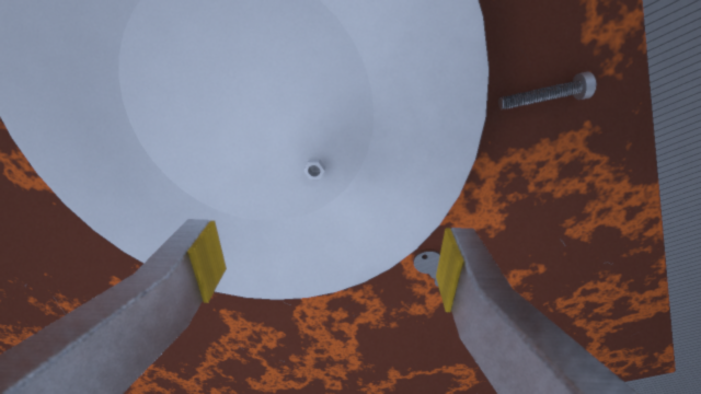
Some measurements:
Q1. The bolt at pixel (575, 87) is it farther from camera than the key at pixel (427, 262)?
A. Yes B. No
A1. B

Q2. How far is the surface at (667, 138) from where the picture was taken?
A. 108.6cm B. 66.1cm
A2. A

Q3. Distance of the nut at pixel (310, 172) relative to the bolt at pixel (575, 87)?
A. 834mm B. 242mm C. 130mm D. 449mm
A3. C

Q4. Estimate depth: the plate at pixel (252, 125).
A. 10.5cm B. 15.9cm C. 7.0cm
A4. B

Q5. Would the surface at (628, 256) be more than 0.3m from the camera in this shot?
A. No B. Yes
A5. A

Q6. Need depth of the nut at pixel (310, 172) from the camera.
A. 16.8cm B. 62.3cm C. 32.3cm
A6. A

